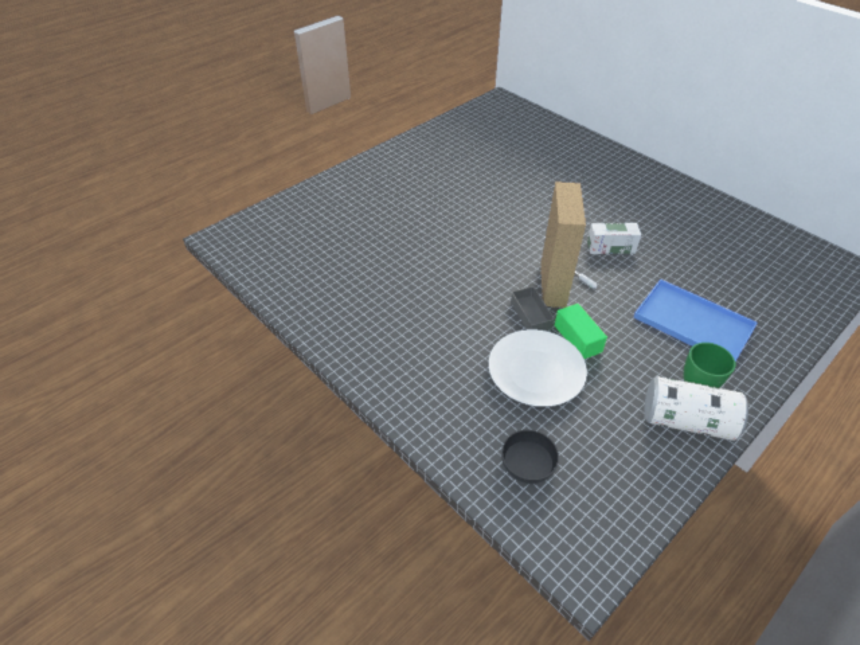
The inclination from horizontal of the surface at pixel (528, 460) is 0°.
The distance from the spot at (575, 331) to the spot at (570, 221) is 0.169 m.
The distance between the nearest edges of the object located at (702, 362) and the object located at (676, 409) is 0.008 m.
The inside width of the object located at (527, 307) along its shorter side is 0.038 m.
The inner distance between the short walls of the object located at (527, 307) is 0.078 m.
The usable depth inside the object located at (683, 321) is 0.010 m.
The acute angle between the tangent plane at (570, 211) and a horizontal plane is 0°.
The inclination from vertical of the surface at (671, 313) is 90°.
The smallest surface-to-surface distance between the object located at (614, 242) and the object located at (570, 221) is 0.063 m.
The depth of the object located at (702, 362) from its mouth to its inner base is 0.056 m.
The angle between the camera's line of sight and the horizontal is 47°.
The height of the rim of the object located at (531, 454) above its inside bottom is 0.020 m.
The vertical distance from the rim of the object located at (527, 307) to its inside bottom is 0.021 m.
